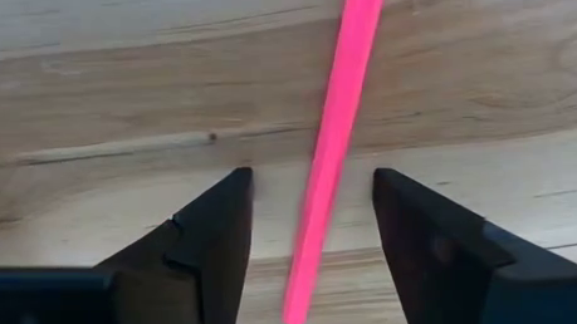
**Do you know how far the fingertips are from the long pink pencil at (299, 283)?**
32 mm

